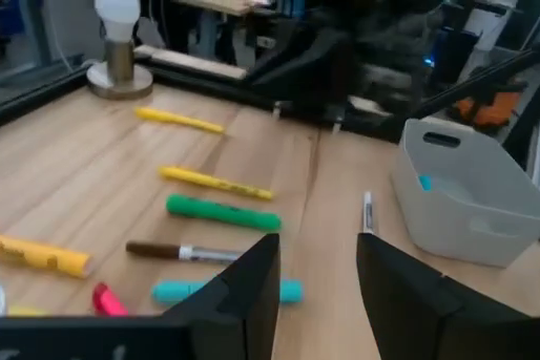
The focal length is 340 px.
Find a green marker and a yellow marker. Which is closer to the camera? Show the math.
Green marker: at (188, 206), depth ≈ 35.5 cm
Yellow marker: at (172, 172), depth ≈ 40.4 cm
Comparison: 35.5 < 40.4
Closer to the camera: green marker
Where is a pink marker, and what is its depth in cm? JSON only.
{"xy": [102, 300], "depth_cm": 25.7}
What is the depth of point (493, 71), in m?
0.521
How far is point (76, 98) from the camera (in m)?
0.516
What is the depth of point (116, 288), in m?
0.280
